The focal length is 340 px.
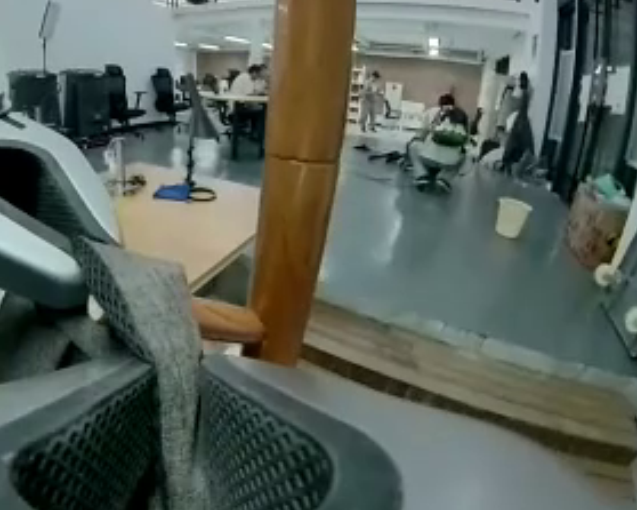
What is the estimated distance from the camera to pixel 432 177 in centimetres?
360.3

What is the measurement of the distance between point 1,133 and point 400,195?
3517 millimetres

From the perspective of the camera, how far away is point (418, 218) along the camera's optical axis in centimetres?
301.7

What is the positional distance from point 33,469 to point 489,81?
6208 millimetres

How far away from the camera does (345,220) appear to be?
2.830 m

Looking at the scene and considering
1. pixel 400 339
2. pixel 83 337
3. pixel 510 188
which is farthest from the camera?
pixel 510 188

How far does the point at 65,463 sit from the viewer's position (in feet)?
0.204

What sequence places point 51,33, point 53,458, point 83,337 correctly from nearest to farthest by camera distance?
1. point 53,458
2. point 83,337
3. point 51,33

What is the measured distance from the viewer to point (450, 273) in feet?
7.605

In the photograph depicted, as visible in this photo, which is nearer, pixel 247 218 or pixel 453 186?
pixel 247 218

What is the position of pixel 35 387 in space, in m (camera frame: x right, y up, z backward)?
(-0.068, -0.038, -0.067)

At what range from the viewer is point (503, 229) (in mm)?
2885

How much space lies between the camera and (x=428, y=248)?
2583 mm

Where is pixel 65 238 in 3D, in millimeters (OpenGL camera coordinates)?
(-99, 3, -113)

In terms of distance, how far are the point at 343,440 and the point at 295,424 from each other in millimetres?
12

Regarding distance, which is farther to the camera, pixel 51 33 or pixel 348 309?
pixel 51 33

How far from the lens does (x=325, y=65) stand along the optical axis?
0.119 metres

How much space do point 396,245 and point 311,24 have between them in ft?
8.213

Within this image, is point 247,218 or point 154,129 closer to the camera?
point 247,218

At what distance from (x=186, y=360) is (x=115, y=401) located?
2.7 cm

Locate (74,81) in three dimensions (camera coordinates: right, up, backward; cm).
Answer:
(-278.2, 205.6, -302.8)

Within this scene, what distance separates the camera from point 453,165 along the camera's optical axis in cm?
349.4

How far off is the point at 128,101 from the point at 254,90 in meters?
1.934
